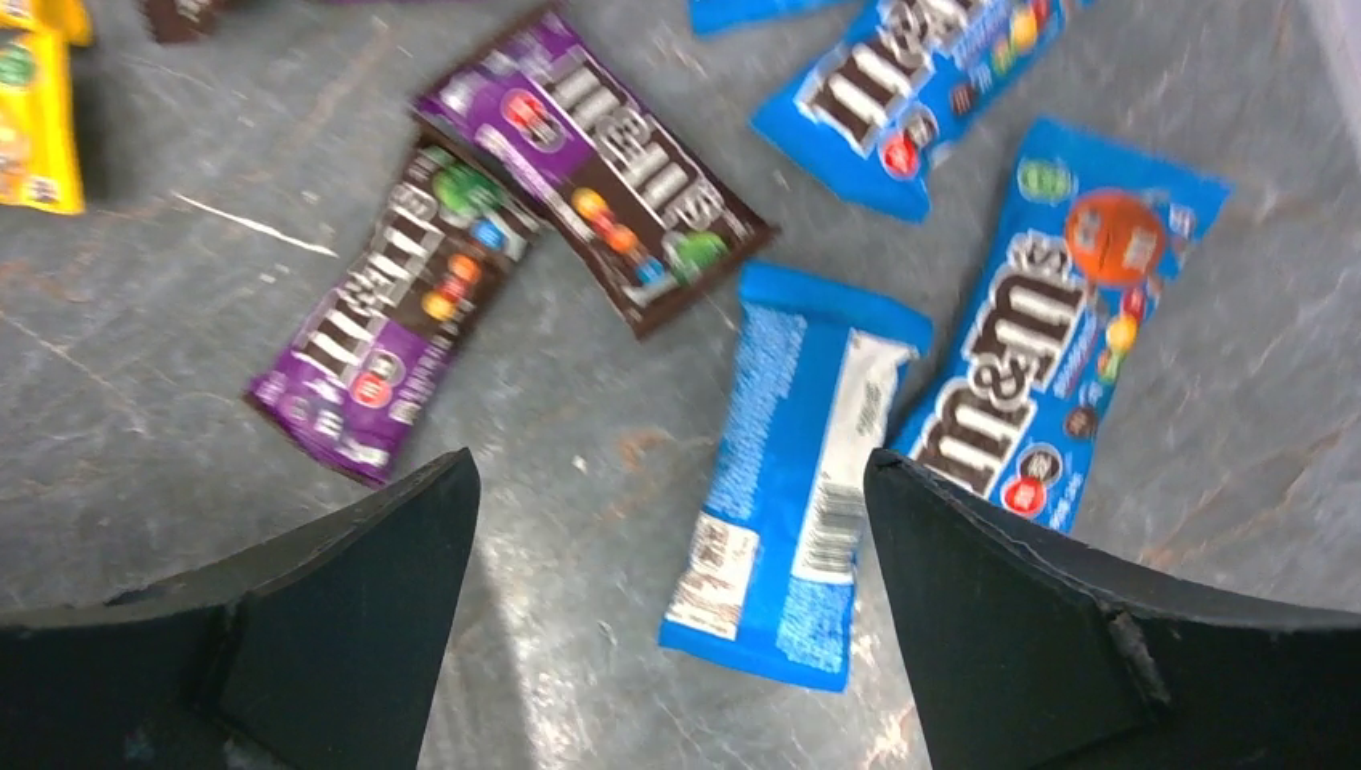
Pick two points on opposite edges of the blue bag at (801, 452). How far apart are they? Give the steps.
True size: about 13.2 cm
Endpoints: (746, 671), (843, 286)
Apparent size = sqrt((843 - 746)^2 + (671 - 286)^2) = 397 px
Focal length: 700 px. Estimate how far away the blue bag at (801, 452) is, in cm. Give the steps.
Distance from the camera = focal length * true size / apparent size = 700 * 13.2 / 397 = 23.3 cm
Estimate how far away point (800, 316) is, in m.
0.225
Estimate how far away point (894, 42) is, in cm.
21.7
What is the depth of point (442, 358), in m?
0.241
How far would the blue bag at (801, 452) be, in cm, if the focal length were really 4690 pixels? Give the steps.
Distance from the camera = focal length * true size / apparent size = 4690 * 13.2 / 397 = 155.9 cm
